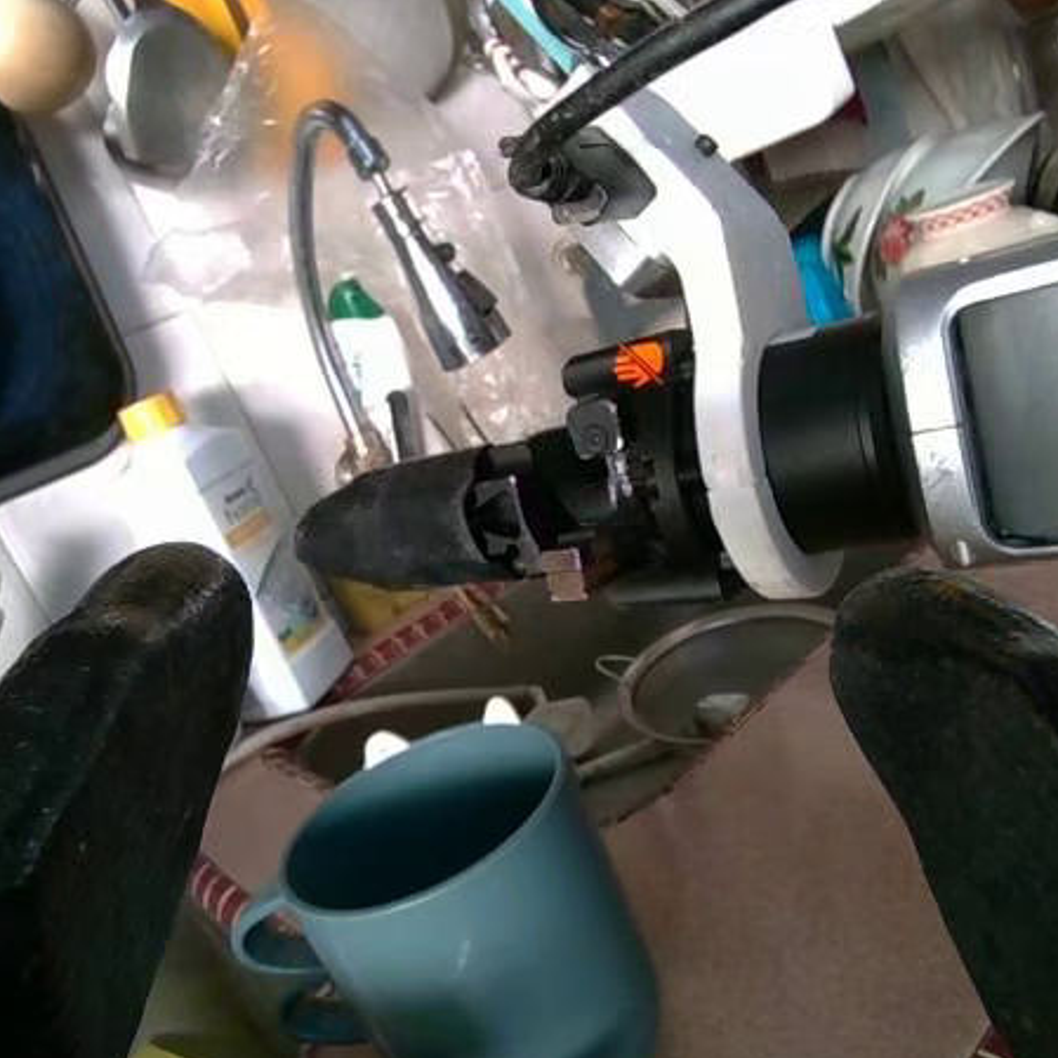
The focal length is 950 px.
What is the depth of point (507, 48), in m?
0.682
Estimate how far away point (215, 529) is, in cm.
59.5
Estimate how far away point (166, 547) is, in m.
0.099
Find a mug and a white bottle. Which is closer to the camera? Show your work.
Mug: at (453, 896), depth ≈ 21.7 cm
White bottle: at (201, 484), depth ≈ 59.2 cm
Compare the depths: 21.7 < 59.2
Closer: mug
